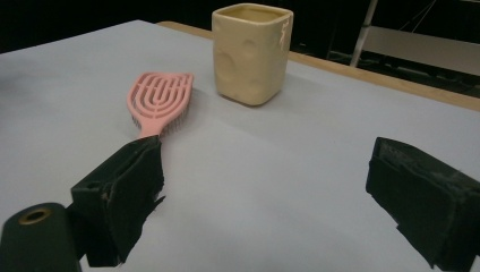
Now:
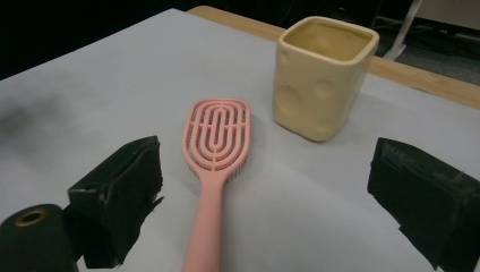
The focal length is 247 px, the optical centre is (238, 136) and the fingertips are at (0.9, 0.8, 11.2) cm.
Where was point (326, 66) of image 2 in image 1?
[247, 27]
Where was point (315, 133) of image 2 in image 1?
[249, 96]
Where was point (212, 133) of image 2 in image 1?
[156, 92]
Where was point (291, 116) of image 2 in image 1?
[229, 82]
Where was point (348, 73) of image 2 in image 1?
[265, 33]
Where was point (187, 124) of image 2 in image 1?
[134, 85]
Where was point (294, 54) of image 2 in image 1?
[224, 21]
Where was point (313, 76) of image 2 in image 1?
[239, 39]
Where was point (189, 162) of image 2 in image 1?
[133, 113]
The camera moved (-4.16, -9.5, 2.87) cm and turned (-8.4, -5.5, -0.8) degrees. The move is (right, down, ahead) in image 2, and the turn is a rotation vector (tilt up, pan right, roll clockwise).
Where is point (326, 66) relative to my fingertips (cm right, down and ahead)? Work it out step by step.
In image 1: (247, 27)
Lens distortion: small
Corrected for the turn = (247, 27) rotated by (8.4, 5.5, 0.8) degrees = (275, -21)
Shift in y = -21 - 66 = -87 px
Pixels from centre = -21 - 136 = -157 px
Depth = (focal length * move down - pixels from centre * move ahead) / shift = (247 * (-9.5) - (-157) * 2.87) / (-87) = (-2346.5 - (-450.59)) / (-87) = -1895.91 / (-87) = 21.8 cm
Right of the camera = (x - centre x) * depth / focal length = (326 - 238) * 21.8 / 247 = 7.8 cm
Down from the camera = (y - centre y) * depth / focal length = (66 - 136) * 21.8 / 247 = -6.2 cm
From the fingertips = (right, down, depth) - fingertips = (7.8, -6.2, 21.8) - (0.9, 0.8, 11.2) = (6.9, -7.0, 10.6) cm
Is that point where the fingertips would close? no
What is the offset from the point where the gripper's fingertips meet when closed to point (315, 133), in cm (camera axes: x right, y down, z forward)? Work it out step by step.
In image 1: (249, 96)
Lens distortion: small
Corrected for the turn = (249, 96) rotated by (8.4, 5.5, 0.8) degrees = (275, 57)
Shift in y = 57 - 133 = -76 px
Pixels from centre = 57 - 136 = -79 px
Depth = (focal length * move down - pixels from centre * move ahead) / shift = (247 * (-9.5) - (-79) * 2.87) / (-76) = (-2346.5 - (-226.73)) / (-76) = -2119.77 / (-76) = 27.9 cm
Right of the camera = (x - centre x) * depth / focal length = (315 - 238) * 27.9 / 247 = 8.7 cm
Down from the camera = (y - centre y) * depth / focal length = (133 - 136) * 27.9 / 247 = -0.3 cm
From the fingertips = (right, down, depth) - fingertips = (8.7, -0.3, 27.9) - (0.9, 0.8, 11.2) = (7.8, -1.1, 16.7) cm
Is that point where the fingertips would close? no
